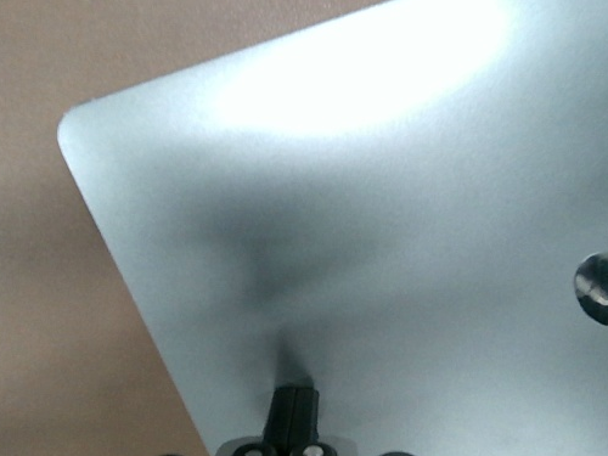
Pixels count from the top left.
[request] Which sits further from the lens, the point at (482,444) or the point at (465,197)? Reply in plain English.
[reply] For the point at (465,197) versus the point at (482,444), the deeper object is the point at (482,444).
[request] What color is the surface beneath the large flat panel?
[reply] Brown
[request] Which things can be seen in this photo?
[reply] A silver panel like a closed laptop, a shiny dark round thing, black gripper fingertips, a brown surface
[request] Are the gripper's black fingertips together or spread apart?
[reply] Together
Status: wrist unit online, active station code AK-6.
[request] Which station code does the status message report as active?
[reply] The active station code is AK-6.
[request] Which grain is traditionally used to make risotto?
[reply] Short-grain rice, such as arborio
